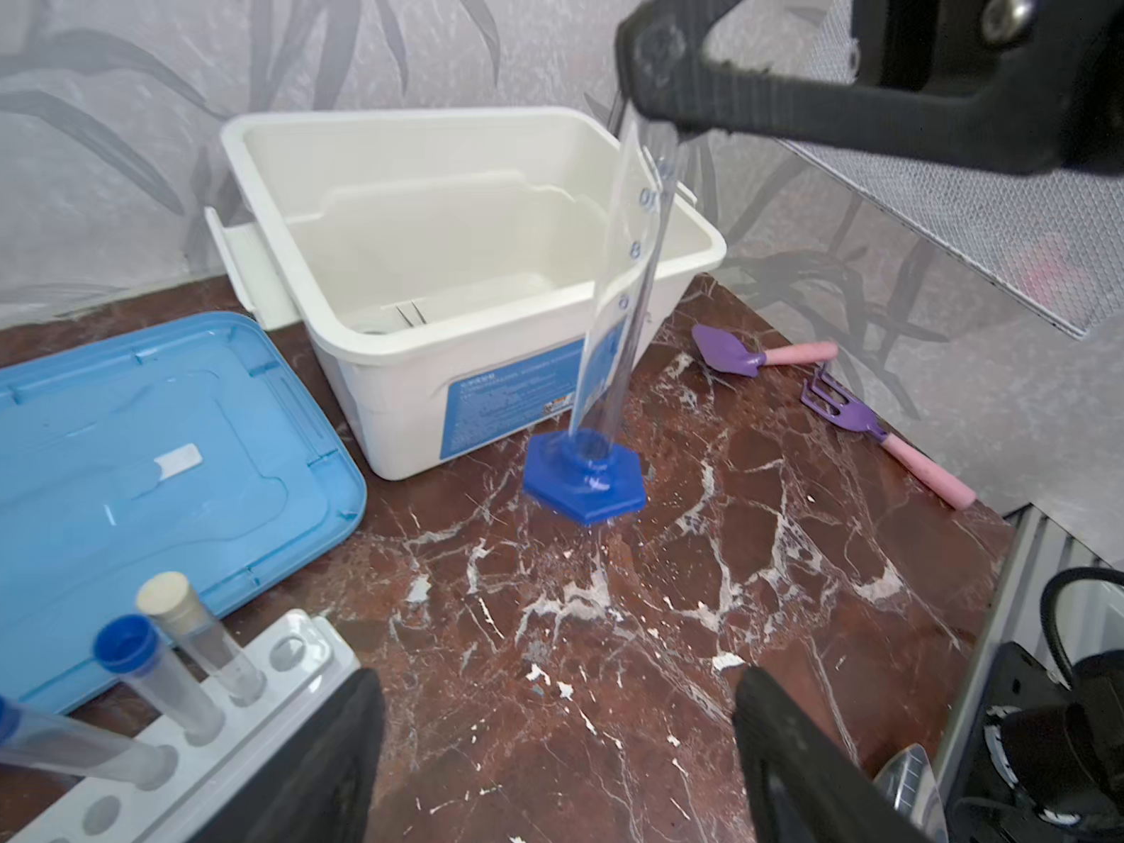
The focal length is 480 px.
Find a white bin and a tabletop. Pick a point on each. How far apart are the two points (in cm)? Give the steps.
White bin: pixel (390, 398), depth ≈ 29.5 cm
Tabletop: pixel (616, 625), depth ≈ 37.1 cm
Offset in the image plane ≈ 21.9 cm
Depth offset = 37.1 - 29.5 = 7.6 cm
Straight-line distance = √(offset in the image plane² + depth offset²) = √(21.9² + 7.6²) = 23.2 cm
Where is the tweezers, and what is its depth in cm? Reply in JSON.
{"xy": [408, 312], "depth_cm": 49.8}
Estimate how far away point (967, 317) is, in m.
0.549
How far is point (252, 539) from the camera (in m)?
0.338
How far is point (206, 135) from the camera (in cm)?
43.2
